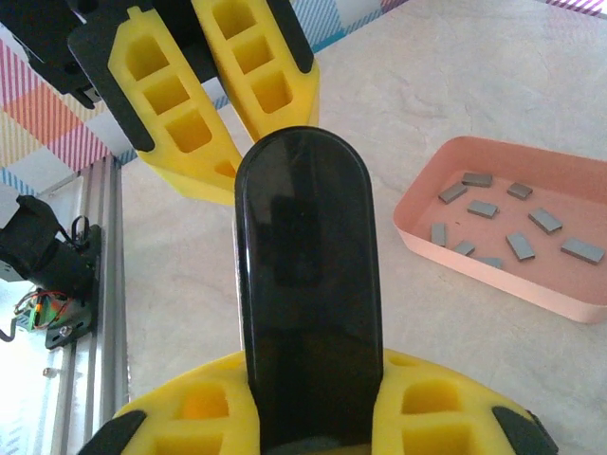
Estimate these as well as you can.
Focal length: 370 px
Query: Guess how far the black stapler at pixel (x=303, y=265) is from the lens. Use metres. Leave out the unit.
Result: 0.070
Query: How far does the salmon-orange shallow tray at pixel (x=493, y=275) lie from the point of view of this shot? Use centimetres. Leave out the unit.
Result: 29.4
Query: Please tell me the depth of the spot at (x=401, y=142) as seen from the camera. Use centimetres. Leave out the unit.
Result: 46.3
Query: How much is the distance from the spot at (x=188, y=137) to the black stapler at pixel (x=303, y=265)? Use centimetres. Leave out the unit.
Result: 6.4
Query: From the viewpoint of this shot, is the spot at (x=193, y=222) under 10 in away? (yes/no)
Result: no
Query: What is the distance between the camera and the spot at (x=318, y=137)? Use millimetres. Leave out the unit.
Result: 70
